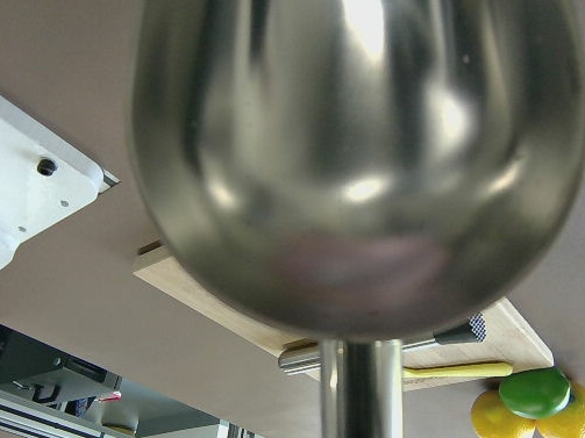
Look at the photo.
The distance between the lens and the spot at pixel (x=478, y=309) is 10.7 centimeters.
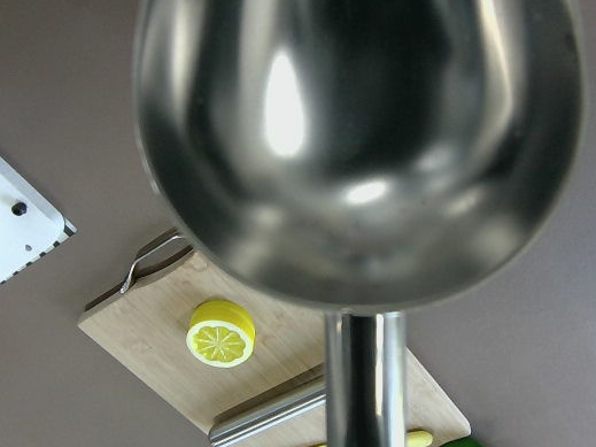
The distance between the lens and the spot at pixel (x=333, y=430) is 11.3 centimeters.
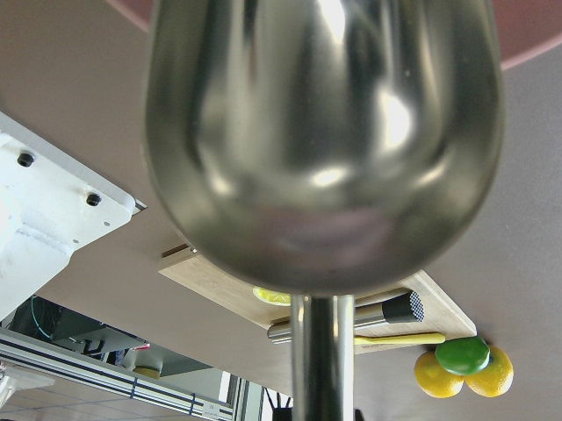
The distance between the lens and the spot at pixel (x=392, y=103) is 9.2 centimeters.
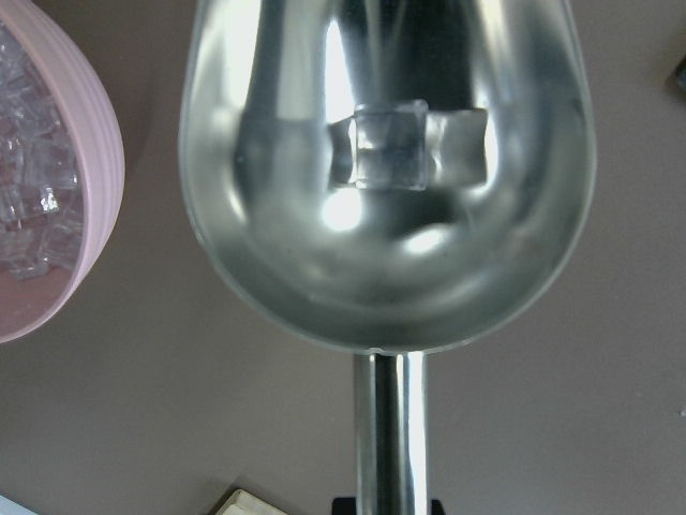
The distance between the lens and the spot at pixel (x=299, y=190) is 10.9 centimeters.
